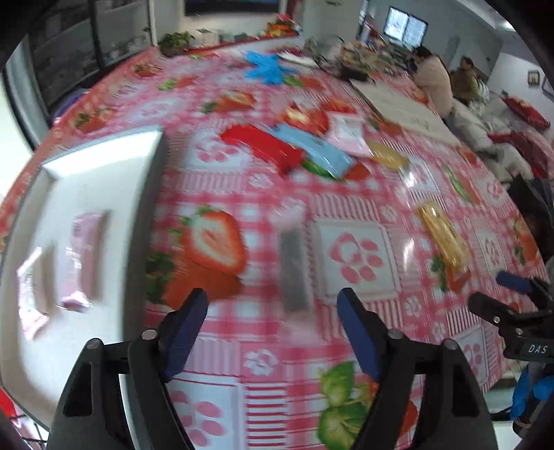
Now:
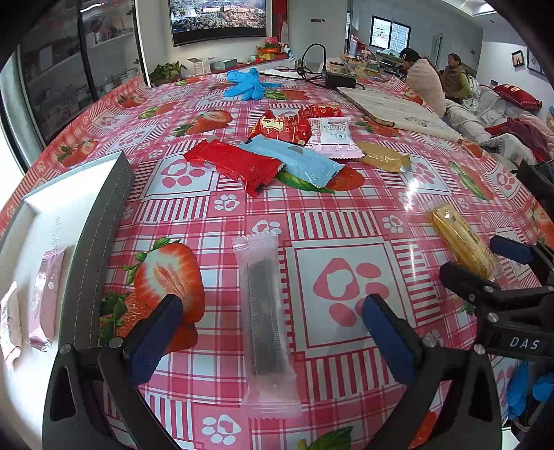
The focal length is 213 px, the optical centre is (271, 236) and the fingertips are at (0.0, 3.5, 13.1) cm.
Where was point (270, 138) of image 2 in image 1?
[294, 127]
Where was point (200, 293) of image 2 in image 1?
[241, 252]
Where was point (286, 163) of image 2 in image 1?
[309, 153]
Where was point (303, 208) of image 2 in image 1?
[321, 192]
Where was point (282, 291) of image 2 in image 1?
[306, 253]
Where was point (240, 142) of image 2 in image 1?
[268, 128]
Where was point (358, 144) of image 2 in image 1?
[368, 143]
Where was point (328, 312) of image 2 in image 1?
[340, 272]
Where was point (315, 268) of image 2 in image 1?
[330, 238]
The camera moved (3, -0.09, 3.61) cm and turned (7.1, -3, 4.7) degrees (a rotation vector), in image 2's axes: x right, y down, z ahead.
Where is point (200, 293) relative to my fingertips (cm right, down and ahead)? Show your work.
Match in image 1: (241, 252)
Lens distortion: too large to triangulate
Estimated depth ≈ 11.4 cm
Right of the camera ≈ -4.1 cm
Down from the camera ≈ 3.2 cm
From the fingertips = (right, down, depth) − fingertips = (-4.1, 3.2, 11.4) − (0.0, 3.5, 13.1) = (-4.1, -0.3, -1.7) cm
Is that point where the fingertips would close? maybe
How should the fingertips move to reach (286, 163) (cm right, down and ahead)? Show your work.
Match in image 1: (309, 153)
Lens distortion: small
Without the rotation = (309, 153) rotated by (-7.1, 3, -4.7) degrees = (313, 178)
Shift in x = 313 − 286 = 27 px
Pixels from centre = 313 − 271 = 42 px
Depth = (focal length × move right − pixels from centre × move ahead) ÷ shift = (213 × 3 − 42 × 3.61) ÷ 27 = (639 − 151.62) ÷ 27 = 487.38 ÷ 27 = 18.1 cm
Right of the camera ≈ 1.3 cm
Down from the camera ≈ -6.4 cm
From the fingertips = (right, down, depth) − fingertips = (1.3, -6.4, 18.1) − (0.0, 3.5, 13.1) = (1.3, -9.9, 5.0) cm
Is that point where the fingertips would close? no
